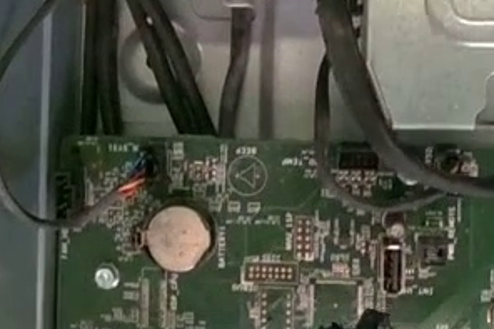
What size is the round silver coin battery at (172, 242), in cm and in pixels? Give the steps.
True size ≈ 2.0 cm
Edge pixels: (154, 261), (200, 215)
Apparent size = √((200 - 154)² + (261 - 215)²) = 65 px
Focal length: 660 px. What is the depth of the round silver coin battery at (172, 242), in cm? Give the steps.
Depth = focal length × true size / apparent size = 660 × 2.0 / 65 = 20.3 cm
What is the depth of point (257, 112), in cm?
22.4
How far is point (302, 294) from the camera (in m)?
0.207
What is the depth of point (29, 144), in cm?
19.6
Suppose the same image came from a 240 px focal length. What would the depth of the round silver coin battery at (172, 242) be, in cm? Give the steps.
Depth = focal length × true size / apparent size = 240 × 2.0 / 65 = 7.4 cm
